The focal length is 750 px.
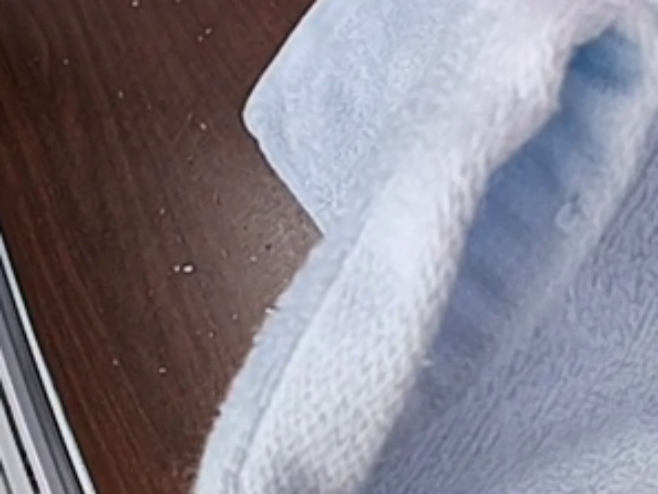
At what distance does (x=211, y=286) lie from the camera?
33.4 cm

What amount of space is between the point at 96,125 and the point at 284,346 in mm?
322

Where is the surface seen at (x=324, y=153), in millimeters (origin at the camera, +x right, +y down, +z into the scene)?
(-2, -36, 291)

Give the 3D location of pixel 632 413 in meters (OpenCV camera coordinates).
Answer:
(0.080, 0.045, 0.186)

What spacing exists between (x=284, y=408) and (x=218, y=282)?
0.25 meters

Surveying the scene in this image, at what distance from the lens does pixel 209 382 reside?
0.33 m

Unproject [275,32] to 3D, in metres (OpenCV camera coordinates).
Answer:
(-0.022, -0.093, 0.317)

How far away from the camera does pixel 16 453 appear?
1.369ft

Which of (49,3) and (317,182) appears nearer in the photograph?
(317,182)

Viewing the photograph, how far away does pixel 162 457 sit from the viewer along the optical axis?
34.8 cm

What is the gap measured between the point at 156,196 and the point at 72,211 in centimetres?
6.6

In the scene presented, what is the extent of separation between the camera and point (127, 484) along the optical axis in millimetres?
363

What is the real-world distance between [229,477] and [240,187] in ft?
0.82

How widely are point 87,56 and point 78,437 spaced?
0.21 meters

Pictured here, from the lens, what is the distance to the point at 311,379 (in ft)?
0.29

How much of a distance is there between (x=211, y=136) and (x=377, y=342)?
26.2cm

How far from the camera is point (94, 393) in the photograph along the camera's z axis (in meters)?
0.38

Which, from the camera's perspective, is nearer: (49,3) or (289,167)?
(289,167)

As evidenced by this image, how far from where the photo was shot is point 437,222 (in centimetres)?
8.9

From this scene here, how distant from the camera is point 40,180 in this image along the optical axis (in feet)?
1.34
